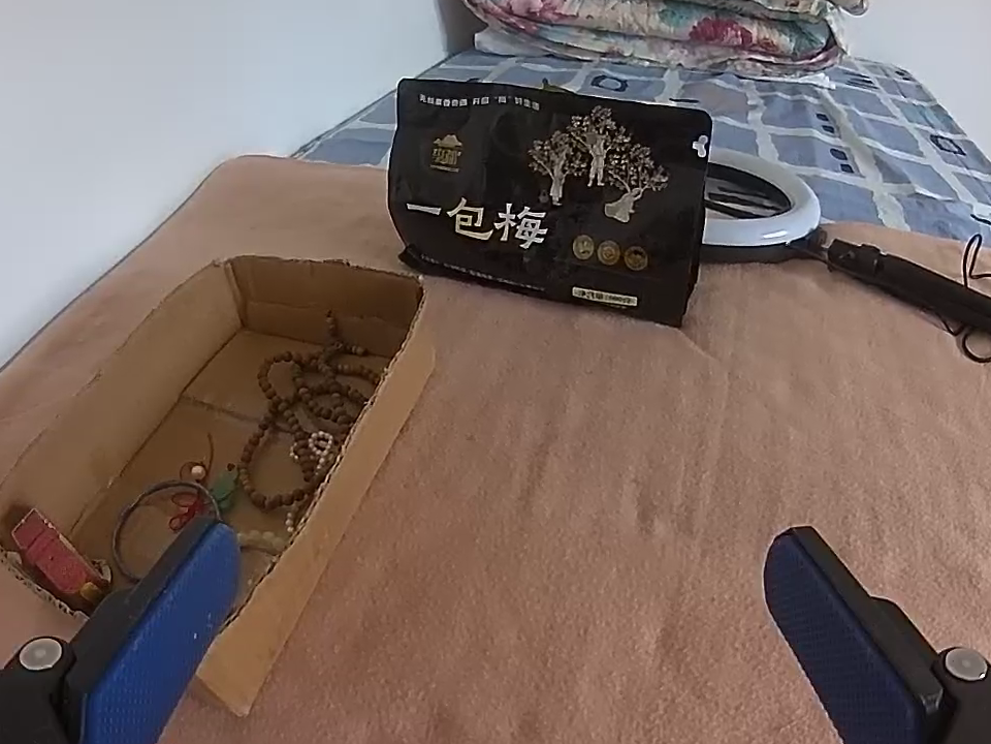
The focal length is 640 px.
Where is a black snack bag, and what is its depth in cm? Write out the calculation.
Location: (556, 194)
Edges: (531, 294), (559, 90)
Span in pixels = √((559 - 531)² + (294 - 90)²) = 206 px
Real span ≈ 14.9 cm
Distance = focal length · real span / span in pixels = 640 · 14.9 / 206 = 46.3 cm
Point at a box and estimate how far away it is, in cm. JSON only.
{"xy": [172, 400], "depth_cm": 38.5}
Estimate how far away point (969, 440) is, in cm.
33.3
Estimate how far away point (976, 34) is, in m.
1.14
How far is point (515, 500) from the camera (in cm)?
32.9
